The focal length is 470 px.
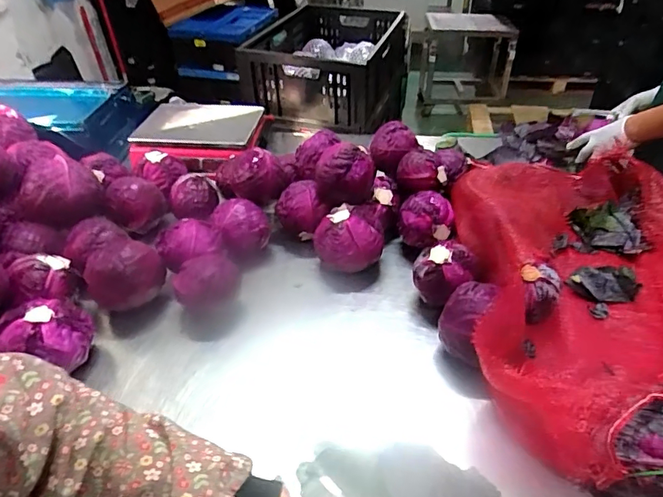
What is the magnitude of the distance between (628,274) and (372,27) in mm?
1541

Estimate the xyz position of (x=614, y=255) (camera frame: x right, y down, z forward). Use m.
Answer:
(0.606, 0.016, 0.961)

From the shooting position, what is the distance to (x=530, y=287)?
77.1cm

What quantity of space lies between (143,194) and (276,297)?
1.244 feet

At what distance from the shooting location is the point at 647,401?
1.714 feet

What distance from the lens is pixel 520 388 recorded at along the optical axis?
0.583 metres

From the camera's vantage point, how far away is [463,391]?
72.6 cm

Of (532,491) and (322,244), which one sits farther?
(322,244)

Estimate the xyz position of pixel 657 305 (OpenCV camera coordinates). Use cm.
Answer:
(61.7, 10.7, 83.7)

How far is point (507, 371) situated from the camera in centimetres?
58.7

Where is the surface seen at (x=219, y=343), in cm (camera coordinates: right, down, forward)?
(-20.1, 17.2, 86.4)

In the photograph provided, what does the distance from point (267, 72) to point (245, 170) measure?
0.627 m

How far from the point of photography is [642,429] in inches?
20.42

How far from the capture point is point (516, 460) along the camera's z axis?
630 millimetres

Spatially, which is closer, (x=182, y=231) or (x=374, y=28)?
(x=182, y=231)

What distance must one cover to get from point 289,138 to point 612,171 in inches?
36.08

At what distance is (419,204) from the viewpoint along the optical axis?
0.948 metres

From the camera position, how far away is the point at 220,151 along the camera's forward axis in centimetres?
122.1

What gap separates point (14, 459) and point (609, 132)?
1262 millimetres

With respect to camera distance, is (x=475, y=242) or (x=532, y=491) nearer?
(x=532, y=491)

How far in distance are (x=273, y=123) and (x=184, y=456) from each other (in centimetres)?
124.9

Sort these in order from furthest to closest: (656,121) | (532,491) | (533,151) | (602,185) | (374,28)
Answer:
(374,28) → (533,151) → (602,185) → (656,121) → (532,491)

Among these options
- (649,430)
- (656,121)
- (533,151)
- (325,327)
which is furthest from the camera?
(533,151)
